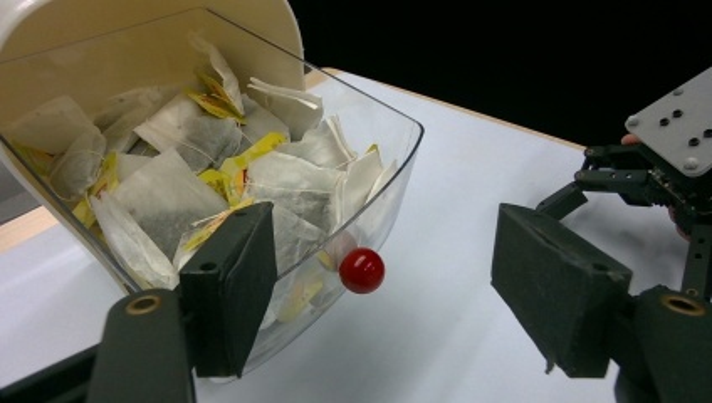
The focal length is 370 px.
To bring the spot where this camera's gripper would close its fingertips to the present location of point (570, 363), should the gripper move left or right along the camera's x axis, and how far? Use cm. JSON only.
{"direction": "right", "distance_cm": 3.3}

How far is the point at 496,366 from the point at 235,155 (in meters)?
0.203

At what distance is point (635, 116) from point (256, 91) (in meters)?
0.221

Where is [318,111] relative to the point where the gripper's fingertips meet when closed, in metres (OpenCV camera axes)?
(-0.029, -0.053, 0.072)

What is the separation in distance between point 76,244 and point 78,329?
0.093 meters

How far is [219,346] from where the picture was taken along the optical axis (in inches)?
2.74

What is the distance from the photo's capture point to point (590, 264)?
6.8cm

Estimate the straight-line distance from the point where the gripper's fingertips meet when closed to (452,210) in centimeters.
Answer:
23.5

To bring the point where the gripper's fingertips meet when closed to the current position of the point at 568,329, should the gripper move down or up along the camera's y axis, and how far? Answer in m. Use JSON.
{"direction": "down", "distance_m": 0.018}

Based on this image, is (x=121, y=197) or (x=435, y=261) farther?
(x=435, y=261)

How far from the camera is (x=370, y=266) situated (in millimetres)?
121

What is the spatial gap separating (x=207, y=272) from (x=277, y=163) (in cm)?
10.9

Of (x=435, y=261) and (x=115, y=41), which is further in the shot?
(x=435, y=261)

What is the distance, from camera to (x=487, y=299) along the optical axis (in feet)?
0.876

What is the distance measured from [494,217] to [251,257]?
287mm

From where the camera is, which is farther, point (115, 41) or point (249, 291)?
point (115, 41)

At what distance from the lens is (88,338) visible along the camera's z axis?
252mm

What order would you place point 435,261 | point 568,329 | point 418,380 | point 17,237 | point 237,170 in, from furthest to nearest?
point 17,237 → point 435,261 → point 418,380 → point 237,170 → point 568,329

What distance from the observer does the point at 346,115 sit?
7.24 inches

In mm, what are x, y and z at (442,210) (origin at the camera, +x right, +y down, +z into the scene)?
(79, 8, 336)

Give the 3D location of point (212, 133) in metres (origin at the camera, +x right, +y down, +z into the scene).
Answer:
(-0.073, -0.035, 0.185)

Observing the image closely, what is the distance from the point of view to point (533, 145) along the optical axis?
40.5cm

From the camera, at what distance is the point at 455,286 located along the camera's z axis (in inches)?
10.84

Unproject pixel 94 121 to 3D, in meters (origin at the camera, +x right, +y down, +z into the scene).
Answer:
(-0.130, -0.040, 0.180)

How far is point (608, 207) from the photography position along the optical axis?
327mm

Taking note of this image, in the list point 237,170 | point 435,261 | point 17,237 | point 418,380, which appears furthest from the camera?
point 17,237

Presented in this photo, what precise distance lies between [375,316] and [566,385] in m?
0.125
